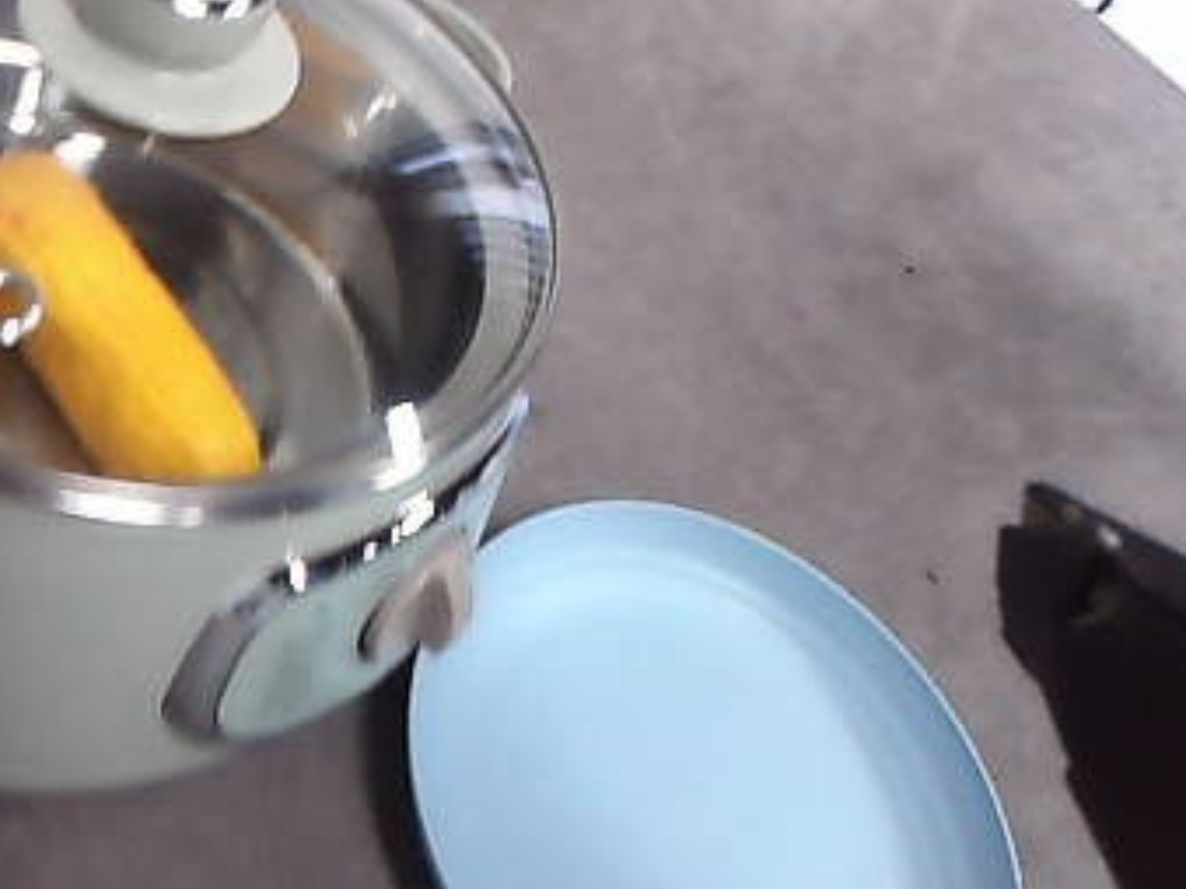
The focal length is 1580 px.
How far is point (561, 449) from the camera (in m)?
0.58
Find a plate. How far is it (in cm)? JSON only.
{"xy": [711, 817], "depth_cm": 48.1}
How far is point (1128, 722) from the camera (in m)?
0.11
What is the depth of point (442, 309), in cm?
47.0
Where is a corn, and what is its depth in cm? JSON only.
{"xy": [120, 358], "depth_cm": 42.0}
